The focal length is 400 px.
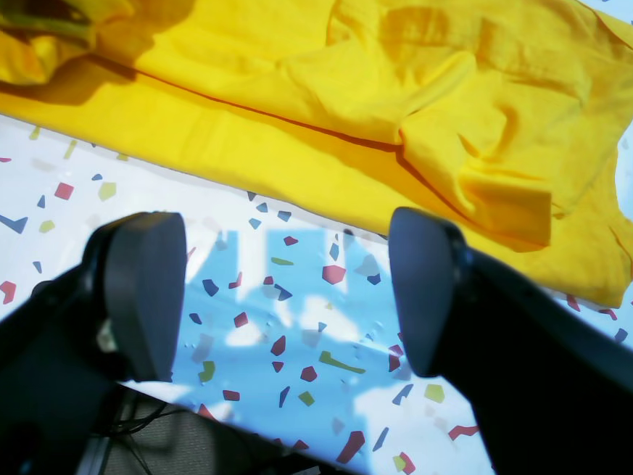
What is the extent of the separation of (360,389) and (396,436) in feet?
0.12

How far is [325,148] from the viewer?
0.833ft

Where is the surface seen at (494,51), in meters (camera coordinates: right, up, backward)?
(0.116, 0.122, -0.275)

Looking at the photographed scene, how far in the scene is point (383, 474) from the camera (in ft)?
0.79

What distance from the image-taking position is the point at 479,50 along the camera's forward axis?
0.904 ft

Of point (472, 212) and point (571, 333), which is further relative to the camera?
point (472, 212)

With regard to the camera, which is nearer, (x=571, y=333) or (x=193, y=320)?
(x=571, y=333)

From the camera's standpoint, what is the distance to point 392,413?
24.9 centimetres

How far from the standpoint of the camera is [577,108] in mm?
280

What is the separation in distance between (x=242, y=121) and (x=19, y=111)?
131 mm

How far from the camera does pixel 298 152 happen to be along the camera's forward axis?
9.84 inches

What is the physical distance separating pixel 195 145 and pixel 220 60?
54mm

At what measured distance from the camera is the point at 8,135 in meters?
0.22

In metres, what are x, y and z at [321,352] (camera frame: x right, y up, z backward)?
(0.003, -0.071, -0.245)

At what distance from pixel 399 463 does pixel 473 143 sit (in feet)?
0.67

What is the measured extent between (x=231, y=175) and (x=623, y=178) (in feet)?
0.97

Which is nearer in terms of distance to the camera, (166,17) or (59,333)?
(59,333)

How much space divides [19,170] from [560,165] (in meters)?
0.34

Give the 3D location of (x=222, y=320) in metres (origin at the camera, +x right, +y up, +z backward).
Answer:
(-0.057, -0.050, -0.234)

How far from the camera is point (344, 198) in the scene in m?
0.25

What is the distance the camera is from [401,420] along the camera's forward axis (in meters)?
0.25
